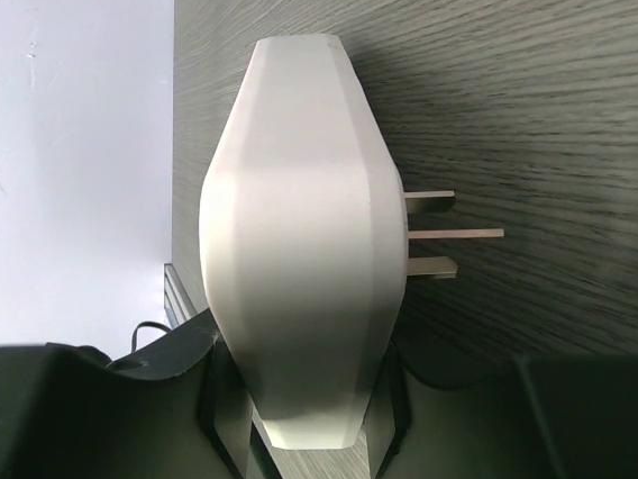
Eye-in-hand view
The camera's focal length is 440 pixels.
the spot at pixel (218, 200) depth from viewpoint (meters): 0.070
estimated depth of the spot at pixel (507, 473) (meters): 0.042
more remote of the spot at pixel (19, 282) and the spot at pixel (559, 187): spot at pixel (19, 282)
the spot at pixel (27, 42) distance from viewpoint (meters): 0.547
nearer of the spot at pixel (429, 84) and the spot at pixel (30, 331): spot at pixel (429, 84)
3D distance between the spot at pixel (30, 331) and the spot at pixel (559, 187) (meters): 0.724
